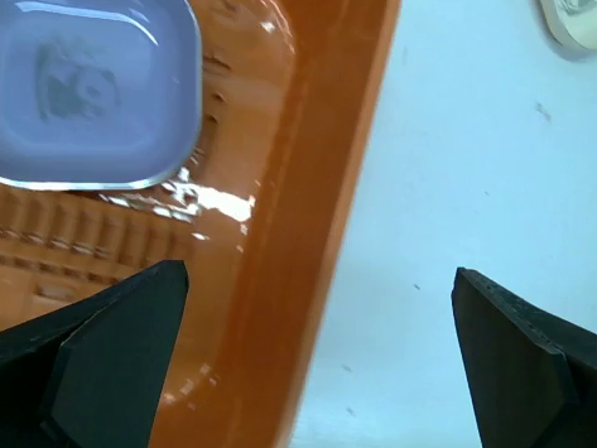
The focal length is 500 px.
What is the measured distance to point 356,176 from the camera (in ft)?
0.89

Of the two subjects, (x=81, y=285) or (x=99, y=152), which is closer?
(x=99, y=152)

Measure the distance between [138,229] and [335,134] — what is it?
17.3 cm

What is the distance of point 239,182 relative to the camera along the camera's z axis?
0.40 m

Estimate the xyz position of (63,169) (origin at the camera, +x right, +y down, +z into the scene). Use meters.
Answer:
(-0.146, -0.034, 0.319)

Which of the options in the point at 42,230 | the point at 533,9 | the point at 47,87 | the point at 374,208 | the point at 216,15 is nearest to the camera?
the point at 47,87

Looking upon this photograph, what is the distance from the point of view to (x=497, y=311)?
0.335 feet

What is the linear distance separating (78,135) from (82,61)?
0.05 metres

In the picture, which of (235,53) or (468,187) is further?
(468,187)

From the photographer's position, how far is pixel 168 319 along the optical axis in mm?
139

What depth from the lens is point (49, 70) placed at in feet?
1.07

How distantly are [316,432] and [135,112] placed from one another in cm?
30.8

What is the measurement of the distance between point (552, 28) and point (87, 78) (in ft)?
1.49

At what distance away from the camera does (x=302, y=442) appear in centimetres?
44.2

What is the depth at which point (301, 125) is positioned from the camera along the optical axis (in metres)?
0.36

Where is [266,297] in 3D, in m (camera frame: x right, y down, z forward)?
(-0.020, 0.049, 0.334)

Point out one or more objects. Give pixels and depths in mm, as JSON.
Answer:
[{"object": "orange bin", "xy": [311, 164], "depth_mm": 319}]

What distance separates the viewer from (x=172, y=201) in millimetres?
385
